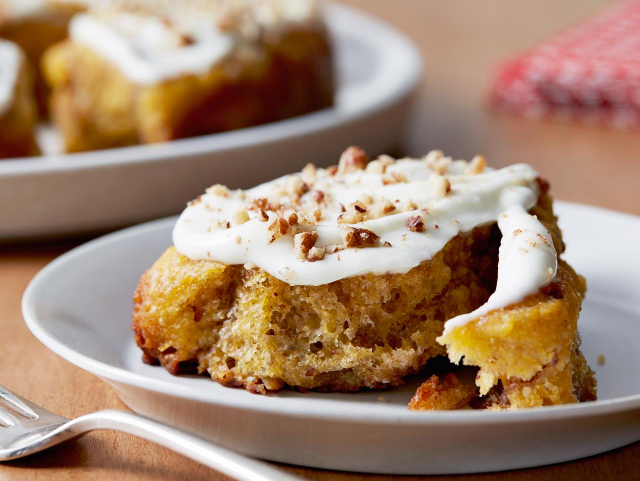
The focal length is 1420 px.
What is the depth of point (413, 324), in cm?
30.8
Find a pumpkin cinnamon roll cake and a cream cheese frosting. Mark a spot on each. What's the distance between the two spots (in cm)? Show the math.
Pumpkin cinnamon roll cake: at (373, 285), depth ≈ 29.9 cm
Cream cheese frosting: at (374, 221), depth ≈ 29.9 cm
Difference in the image plane ≈ 1.3 cm
Depth difference = 29.9 − 29.9 = 0.0 cm
Distance = √(difference in the image plane² + depth difference²) = √(1.3² + 0.0²) = 1.3 cm
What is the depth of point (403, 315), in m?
0.306
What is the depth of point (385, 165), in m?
0.335
